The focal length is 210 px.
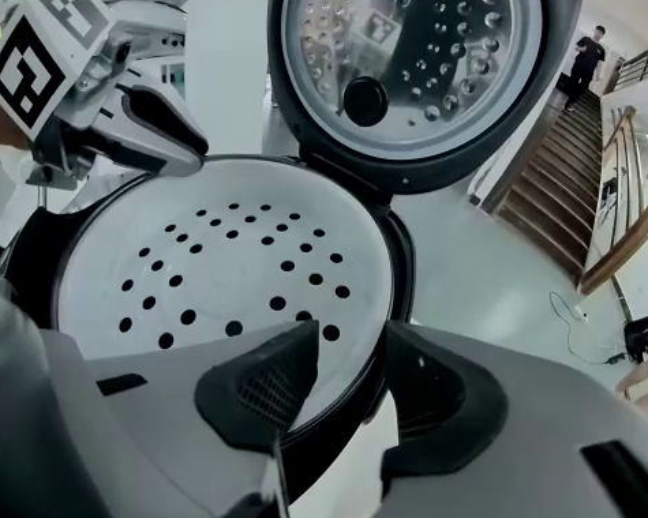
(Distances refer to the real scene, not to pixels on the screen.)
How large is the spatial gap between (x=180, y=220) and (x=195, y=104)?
633 millimetres

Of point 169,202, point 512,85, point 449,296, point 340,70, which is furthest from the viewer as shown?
point 449,296

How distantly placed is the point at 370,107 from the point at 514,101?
11.7 cm

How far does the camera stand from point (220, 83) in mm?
494

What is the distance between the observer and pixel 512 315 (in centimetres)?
105.6

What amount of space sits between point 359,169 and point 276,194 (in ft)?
0.280

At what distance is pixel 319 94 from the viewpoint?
17.0cm

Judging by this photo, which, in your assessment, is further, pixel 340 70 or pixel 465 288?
pixel 465 288

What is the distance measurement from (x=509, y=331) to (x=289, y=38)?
64.68 inches

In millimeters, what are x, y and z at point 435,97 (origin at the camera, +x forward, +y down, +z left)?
(110, -119, -82)

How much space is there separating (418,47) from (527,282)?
1924 mm

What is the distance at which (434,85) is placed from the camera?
10.4 centimetres

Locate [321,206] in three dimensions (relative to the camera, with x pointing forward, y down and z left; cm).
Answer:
(17.2, -4.5, 0.3)

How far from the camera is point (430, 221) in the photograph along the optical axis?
4.836ft

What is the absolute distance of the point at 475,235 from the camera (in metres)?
1.435

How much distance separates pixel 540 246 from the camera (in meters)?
1.437

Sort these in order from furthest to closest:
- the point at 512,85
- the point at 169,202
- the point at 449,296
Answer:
the point at 449,296
the point at 169,202
the point at 512,85

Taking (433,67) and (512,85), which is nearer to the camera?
(512,85)

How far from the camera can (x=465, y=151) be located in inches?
4.45

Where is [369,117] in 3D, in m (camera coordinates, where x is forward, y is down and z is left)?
(0.155, -0.127, -0.039)

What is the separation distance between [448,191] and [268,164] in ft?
6.999

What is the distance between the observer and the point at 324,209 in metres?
0.171
